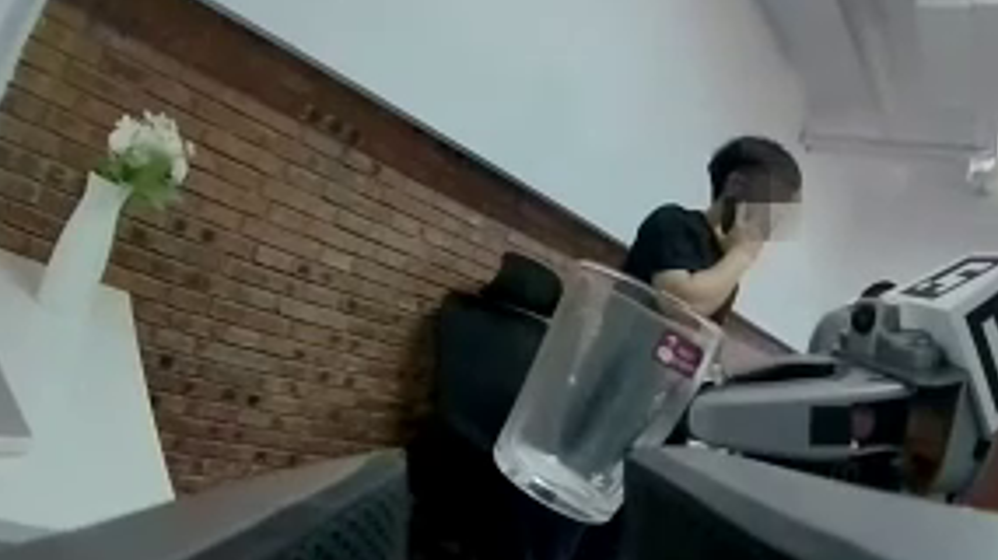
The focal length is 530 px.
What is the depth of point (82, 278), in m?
0.735
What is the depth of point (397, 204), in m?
1.644
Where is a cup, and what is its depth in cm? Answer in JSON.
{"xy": [621, 365], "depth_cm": 20.0}
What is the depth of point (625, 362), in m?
0.200
